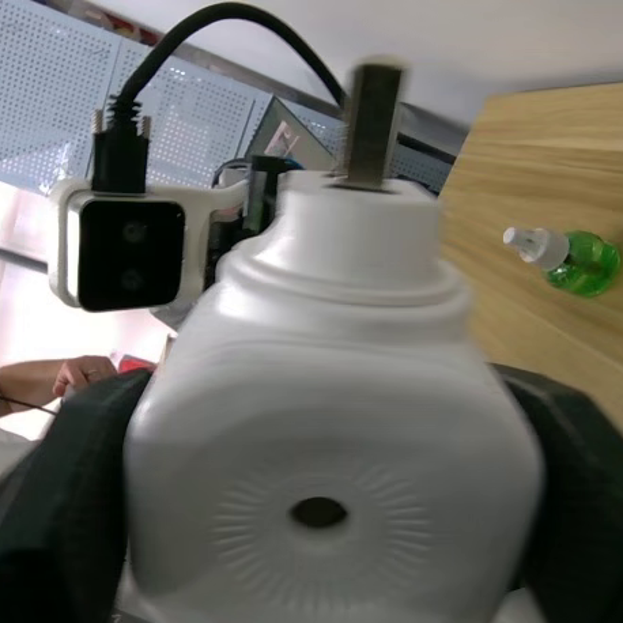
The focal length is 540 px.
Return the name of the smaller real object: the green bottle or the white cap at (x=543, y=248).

white cap

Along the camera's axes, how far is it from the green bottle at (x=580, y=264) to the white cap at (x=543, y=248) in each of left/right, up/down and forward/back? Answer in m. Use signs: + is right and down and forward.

(-0.026, -0.011, +0.000)

